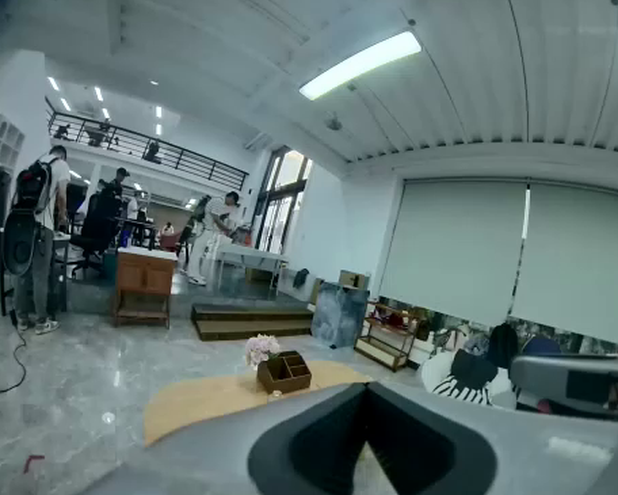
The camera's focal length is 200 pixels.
**Can you tell how far pixel x=251, y=275 is from the camera?
Options: 4.2 m | 11.3 m | 6.9 m**
4.2 m

**Estimate depth: pixel x=262, y=395.
Options: 0.7 m | 2.4 m | 1.3 m | 0.4 m**
0.7 m

**Is pixel x=377, y=346 more than 1 m from where the picture was taken?
Options: No | Yes**
Yes

**Nearer to camera: pixel x=264, y=239, or pixel x=419, y=269?
Options: pixel x=264, y=239 | pixel x=419, y=269**
pixel x=419, y=269

